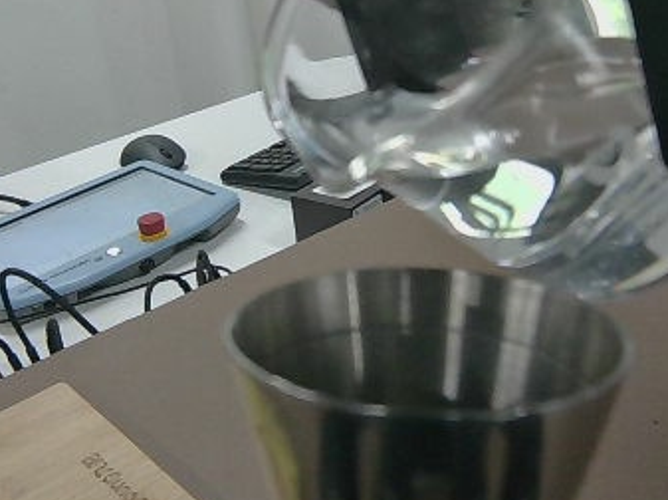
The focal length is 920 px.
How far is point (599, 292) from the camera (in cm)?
15.6
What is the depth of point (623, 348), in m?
0.12
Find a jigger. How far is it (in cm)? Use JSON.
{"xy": [401, 451], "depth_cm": 10.1}
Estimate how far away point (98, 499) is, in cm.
48.3
